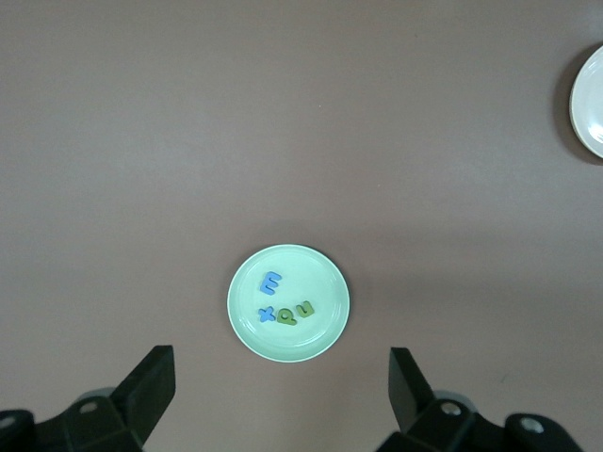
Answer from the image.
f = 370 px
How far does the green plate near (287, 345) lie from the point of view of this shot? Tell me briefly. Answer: Seen from the camera, the green plate near (287, 345) lies at a depth of 62 cm.
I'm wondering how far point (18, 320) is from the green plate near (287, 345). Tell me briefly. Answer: The segment joining the green plate near (287, 345) and point (18, 320) has a length of 46 cm.
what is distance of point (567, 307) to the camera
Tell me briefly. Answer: The distance between the lens and point (567, 307) is 63 cm.
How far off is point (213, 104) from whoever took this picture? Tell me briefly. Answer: Point (213, 104) sits 58 cm from the camera.
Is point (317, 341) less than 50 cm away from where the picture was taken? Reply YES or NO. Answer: NO
